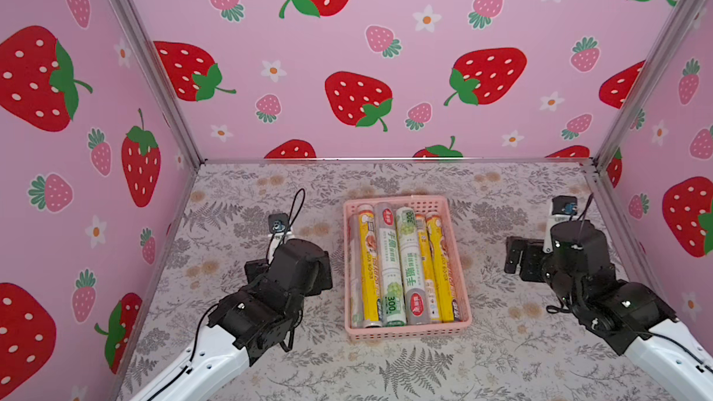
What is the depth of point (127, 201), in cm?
95.6
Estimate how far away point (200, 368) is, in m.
0.481
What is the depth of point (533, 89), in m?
1.096
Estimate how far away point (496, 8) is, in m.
0.936
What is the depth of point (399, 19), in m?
0.957
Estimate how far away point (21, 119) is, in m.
0.662
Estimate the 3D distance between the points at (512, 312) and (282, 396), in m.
0.517
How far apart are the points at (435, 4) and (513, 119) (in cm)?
40.2
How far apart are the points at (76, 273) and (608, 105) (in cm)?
128.5
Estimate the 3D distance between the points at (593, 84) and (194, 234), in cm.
108.5
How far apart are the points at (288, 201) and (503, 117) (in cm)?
62.7
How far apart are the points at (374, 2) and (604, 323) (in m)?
0.766
